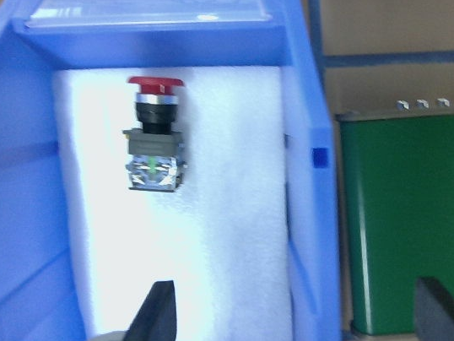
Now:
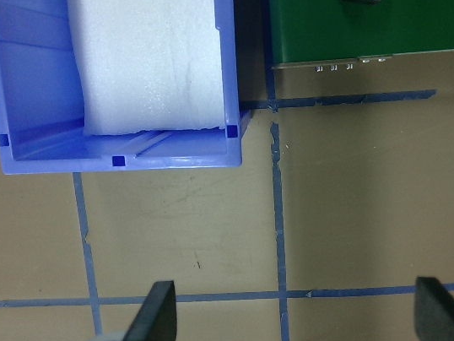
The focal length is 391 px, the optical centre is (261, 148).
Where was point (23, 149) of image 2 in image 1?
out of view
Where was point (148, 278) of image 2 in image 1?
out of view
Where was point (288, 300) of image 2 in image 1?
out of view
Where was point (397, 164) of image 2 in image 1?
out of view
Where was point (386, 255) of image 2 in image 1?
out of view
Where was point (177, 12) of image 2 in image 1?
[219, 244]
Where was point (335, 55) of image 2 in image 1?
hidden
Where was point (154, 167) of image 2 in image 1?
out of view
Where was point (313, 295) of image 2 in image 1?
out of view
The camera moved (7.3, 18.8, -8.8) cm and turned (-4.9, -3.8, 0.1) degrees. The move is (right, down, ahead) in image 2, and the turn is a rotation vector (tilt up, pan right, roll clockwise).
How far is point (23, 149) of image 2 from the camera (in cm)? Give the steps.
Match in image 1: out of view, so can't triangulate
Estimated depth ≈ 33.7 cm
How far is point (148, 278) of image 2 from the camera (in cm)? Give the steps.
Match in image 1: out of view, so can't triangulate
Estimated depth ≈ 49.4 cm
